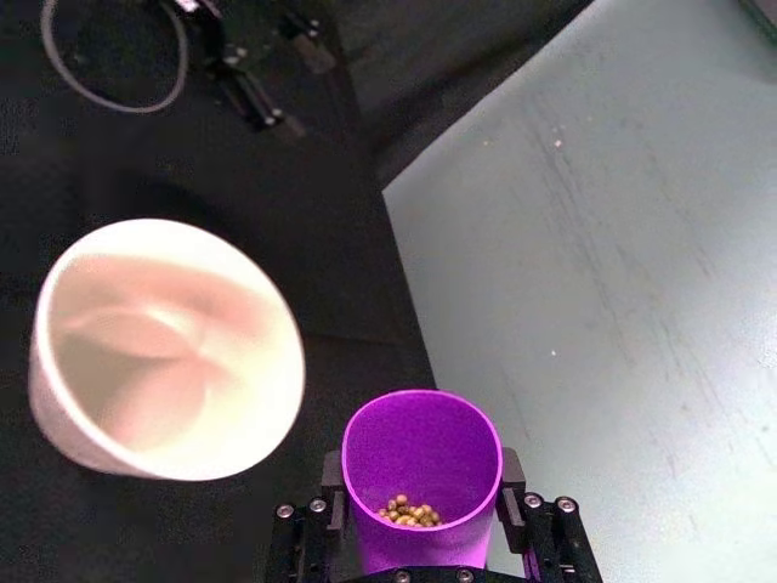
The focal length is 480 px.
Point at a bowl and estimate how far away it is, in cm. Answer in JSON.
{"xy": [73, 425], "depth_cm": 18.3}
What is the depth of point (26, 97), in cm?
30.3
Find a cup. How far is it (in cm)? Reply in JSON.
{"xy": [419, 451], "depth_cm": 17.1}
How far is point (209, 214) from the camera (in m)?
0.379
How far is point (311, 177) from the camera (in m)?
0.511
